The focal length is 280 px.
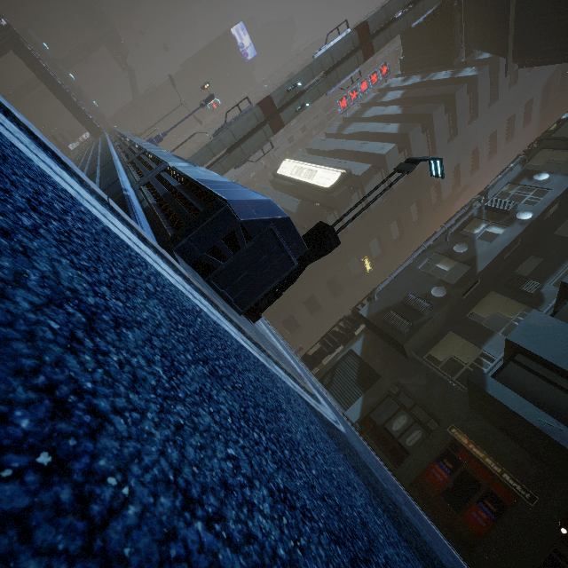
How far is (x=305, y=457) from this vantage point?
6.98 ft

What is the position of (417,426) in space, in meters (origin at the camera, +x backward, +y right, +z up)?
(-12.31, 5.79, -6.18)

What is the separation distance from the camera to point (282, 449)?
1.81m

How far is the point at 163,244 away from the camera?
16.1ft

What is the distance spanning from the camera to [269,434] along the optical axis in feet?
5.94

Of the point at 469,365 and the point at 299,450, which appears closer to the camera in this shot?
the point at 299,450

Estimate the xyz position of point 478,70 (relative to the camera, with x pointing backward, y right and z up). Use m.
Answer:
(-26.36, 18.08, 19.81)

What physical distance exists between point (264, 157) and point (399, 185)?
27.4 meters

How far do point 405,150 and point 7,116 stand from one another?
29.8 m

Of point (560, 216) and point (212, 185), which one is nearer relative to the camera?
point (212, 185)

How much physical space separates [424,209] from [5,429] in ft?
115

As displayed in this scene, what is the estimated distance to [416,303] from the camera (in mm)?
13492

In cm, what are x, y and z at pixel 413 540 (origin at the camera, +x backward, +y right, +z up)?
(-338, 154, -306)

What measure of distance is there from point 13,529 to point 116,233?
2257 mm

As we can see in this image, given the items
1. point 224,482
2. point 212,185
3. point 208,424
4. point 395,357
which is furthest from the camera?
point 395,357

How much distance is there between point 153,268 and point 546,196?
1908cm

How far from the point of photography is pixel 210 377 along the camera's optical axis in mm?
1677

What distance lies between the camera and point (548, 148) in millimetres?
16203

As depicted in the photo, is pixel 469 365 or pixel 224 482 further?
pixel 469 365

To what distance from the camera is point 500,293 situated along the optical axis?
13.9 m

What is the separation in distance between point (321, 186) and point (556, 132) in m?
15.3

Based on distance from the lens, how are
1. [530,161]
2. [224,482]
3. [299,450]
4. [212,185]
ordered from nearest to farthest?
[224,482] < [299,450] < [212,185] < [530,161]

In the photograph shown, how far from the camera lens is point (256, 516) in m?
1.01
